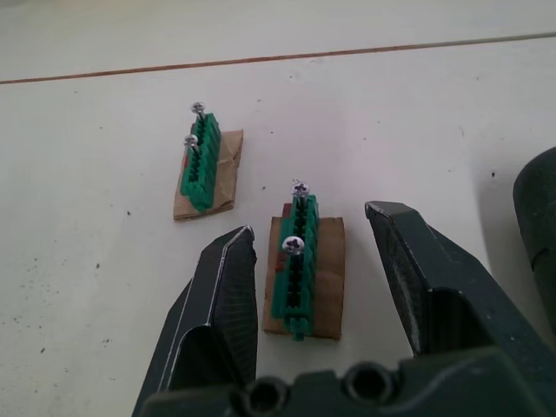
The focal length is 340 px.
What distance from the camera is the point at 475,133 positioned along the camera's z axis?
0.144m

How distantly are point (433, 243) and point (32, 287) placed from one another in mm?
132

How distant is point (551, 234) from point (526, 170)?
0.082 ft

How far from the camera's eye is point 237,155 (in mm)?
145

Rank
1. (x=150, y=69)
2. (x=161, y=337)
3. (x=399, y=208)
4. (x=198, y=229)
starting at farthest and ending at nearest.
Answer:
(x=150, y=69)
(x=198, y=229)
(x=399, y=208)
(x=161, y=337)

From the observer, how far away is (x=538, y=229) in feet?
0.306

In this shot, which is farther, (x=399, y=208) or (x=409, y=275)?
(x=399, y=208)

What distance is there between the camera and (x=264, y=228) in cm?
12.5

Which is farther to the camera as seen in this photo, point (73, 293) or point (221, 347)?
point (73, 293)

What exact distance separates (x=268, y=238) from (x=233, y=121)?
0.063 m

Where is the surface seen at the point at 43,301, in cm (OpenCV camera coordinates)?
(-8.2, 3.3, 11.8)

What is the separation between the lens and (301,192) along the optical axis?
0.110m

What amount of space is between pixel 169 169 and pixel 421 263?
0.361ft

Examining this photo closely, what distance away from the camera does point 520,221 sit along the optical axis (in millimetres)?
101

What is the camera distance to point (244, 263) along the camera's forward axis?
0.098m

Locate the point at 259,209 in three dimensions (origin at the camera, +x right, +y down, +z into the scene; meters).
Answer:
(-0.007, 0.001, 0.130)

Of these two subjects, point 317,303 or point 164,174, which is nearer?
point 317,303

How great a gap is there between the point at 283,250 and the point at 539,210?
73 millimetres

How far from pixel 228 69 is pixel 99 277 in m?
0.121

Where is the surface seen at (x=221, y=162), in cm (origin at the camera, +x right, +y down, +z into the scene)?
(-2.4, -1.9, 14.4)

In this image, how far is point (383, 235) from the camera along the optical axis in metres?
0.096

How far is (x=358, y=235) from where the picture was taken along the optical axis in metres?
0.118

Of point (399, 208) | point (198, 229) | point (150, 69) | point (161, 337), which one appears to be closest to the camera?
point (161, 337)
